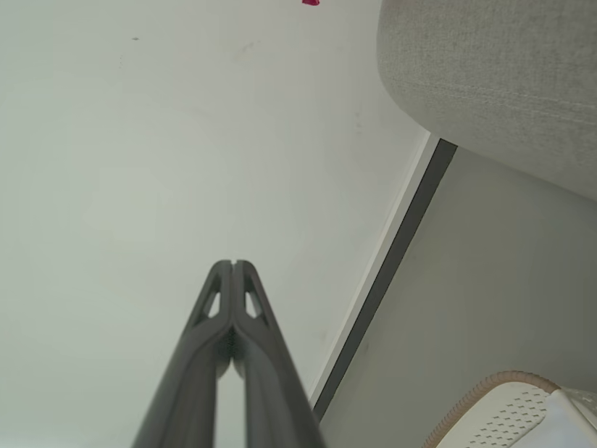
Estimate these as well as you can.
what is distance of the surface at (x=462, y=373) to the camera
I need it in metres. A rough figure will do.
0.62 m

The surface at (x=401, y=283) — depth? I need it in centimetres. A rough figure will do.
81 cm

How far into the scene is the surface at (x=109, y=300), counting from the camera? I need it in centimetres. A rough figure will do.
68 cm

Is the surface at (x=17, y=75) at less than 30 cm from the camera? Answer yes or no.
No

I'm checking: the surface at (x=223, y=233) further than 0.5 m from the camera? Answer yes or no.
Yes

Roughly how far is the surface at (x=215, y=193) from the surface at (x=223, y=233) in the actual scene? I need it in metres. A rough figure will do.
0.09 m

